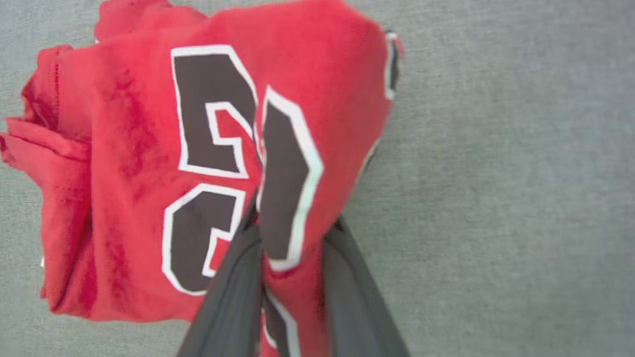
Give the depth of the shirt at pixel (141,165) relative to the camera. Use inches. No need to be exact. It's about 4 inches away.
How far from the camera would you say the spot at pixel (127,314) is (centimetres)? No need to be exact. The depth is 12 centimetres.
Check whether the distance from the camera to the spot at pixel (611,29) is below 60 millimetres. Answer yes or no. no
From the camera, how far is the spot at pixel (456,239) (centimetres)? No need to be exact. Somewhere near 15 centimetres.
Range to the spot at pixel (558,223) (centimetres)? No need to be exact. About 14 centimetres.
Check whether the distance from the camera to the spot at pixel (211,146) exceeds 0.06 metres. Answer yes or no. yes
